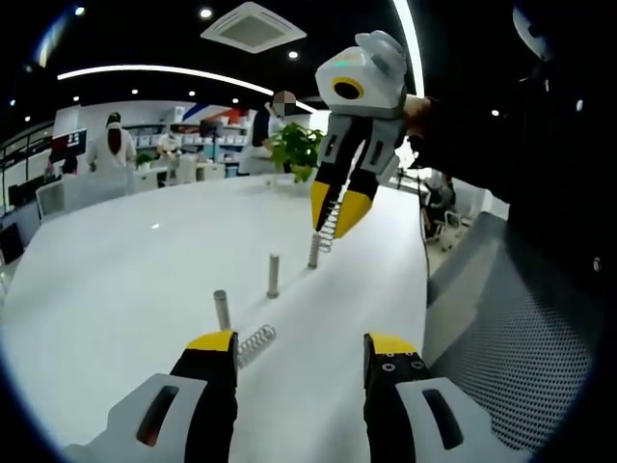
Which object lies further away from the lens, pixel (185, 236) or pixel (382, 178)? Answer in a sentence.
It's pixel (185, 236).
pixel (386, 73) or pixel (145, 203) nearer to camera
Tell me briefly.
Pixel (386, 73), by the look of it.
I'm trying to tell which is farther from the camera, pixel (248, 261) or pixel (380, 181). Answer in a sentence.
Pixel (248, 261), it's more distant.
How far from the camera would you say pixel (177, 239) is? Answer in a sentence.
That's 36.7cm.
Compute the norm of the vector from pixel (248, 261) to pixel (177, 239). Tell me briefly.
Just about 18.1cm.
